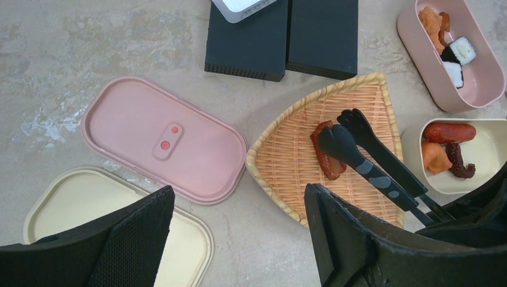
<question>When adding a border on one side to centre the pink lid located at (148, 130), which side is left without a border, right or left?</question>
<answer>Right</answer>
<question>Were the pink lid moved across to the gripper's other side, would it appear right of the gripper in the image?</question>
<answer>Yes</answer>
